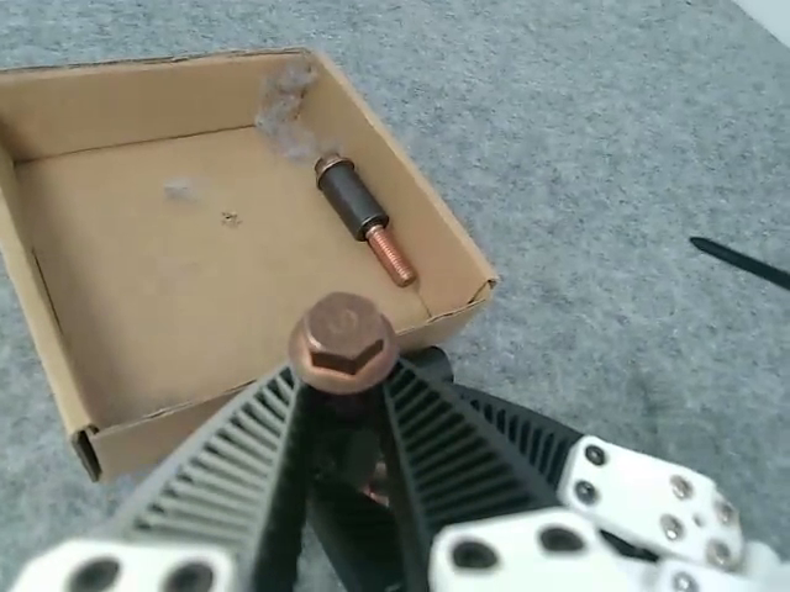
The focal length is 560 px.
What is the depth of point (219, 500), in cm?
8.2
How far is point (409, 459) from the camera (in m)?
0.093
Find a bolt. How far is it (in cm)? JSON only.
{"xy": [347, 339], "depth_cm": 11.0}
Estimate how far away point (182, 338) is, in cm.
22.8
